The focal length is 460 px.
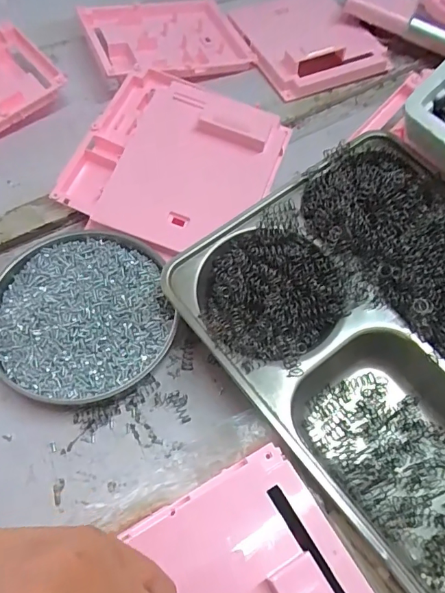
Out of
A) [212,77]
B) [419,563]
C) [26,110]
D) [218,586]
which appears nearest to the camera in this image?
[218,586]

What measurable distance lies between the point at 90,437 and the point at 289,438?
0.132 meters

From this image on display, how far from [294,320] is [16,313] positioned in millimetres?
195

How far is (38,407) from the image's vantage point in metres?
0.309

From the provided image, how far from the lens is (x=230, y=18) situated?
503 mm

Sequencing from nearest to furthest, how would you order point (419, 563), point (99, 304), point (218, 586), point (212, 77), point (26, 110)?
point (218, 586) → point (419, 563) → point (99, 304) → point (26, 110) → point (212, 77)

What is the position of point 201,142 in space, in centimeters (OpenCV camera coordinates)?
(-1.9, -13.3, 40.1)

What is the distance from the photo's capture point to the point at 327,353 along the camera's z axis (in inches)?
11.61

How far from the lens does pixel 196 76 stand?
470 mm

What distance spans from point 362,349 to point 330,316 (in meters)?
0.036

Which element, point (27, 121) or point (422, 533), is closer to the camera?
point (422, 533)

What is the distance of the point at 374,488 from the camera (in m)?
0.287

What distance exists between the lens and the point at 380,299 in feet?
0.993

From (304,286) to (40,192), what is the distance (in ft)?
0.810

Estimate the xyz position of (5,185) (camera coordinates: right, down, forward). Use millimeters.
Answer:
(-191, -98, 404)

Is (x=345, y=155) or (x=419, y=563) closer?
(x=419, y=563)

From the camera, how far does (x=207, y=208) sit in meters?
0.423

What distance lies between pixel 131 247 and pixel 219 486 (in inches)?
7.70

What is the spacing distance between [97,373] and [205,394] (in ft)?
0.251

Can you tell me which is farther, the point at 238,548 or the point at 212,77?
the point at 212,77

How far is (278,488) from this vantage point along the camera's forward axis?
237 mm

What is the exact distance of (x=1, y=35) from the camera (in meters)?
0.471

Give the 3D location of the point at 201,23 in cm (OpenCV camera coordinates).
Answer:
(-2.3, -29.6, 50.6)
